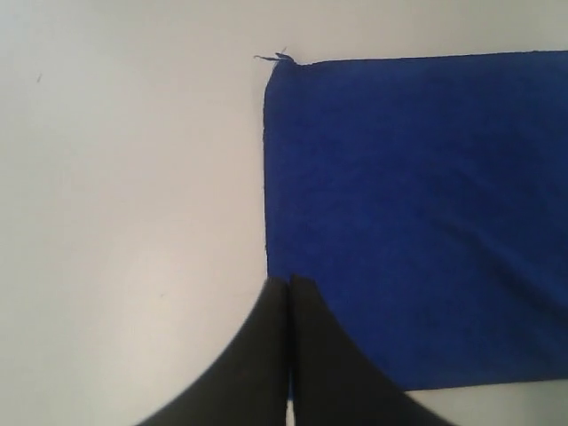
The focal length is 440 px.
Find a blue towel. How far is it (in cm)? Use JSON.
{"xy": [417, 172], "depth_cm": 38.6}
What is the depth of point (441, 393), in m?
0.326
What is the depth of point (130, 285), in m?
0.361
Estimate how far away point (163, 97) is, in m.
0.427
